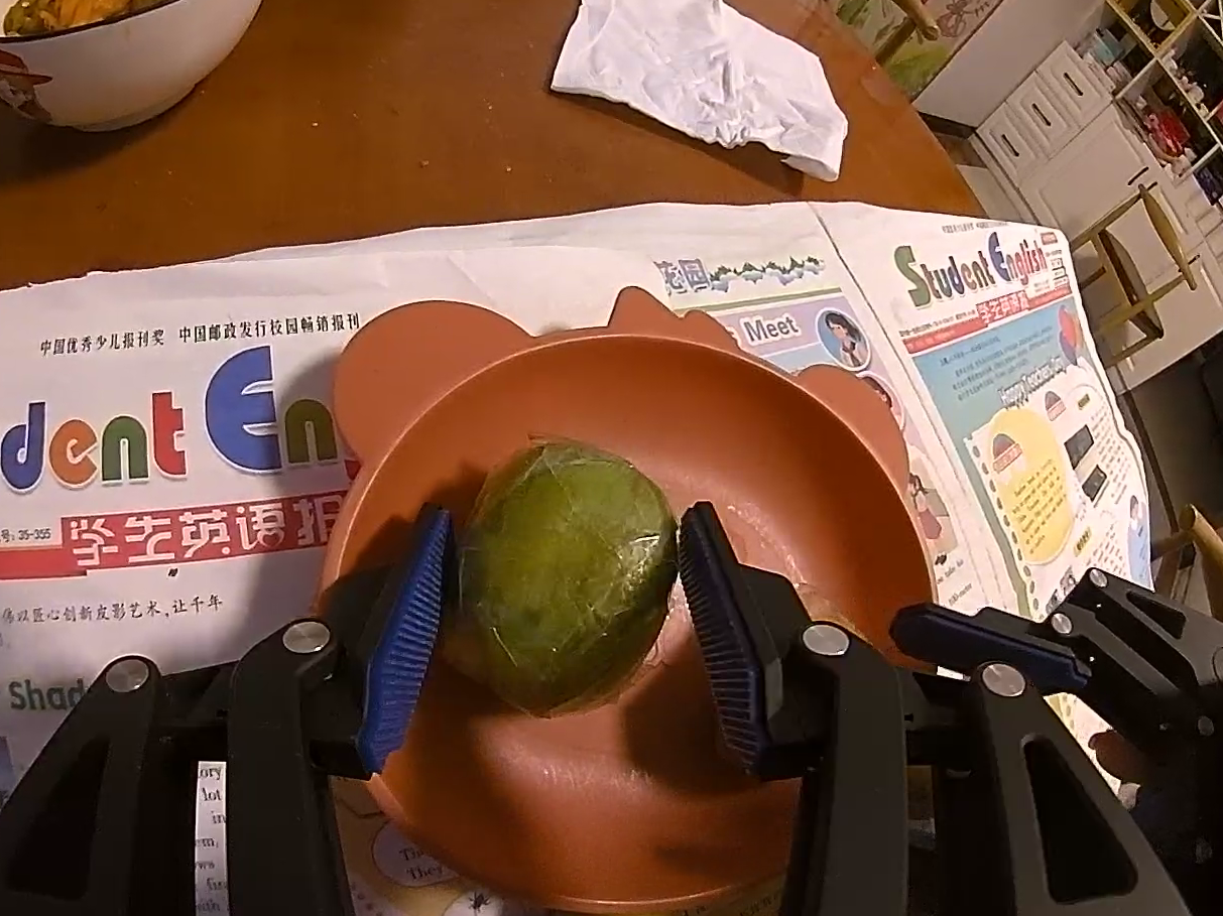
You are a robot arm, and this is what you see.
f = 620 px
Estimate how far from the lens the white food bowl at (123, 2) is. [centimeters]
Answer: About 14.4cm
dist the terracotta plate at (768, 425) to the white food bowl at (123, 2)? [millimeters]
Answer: About 252mm
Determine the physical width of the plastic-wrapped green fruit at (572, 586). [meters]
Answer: About 0.040m
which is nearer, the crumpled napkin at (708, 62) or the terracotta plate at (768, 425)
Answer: The terracotta plate
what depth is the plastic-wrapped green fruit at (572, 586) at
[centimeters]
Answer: About 10.2cm
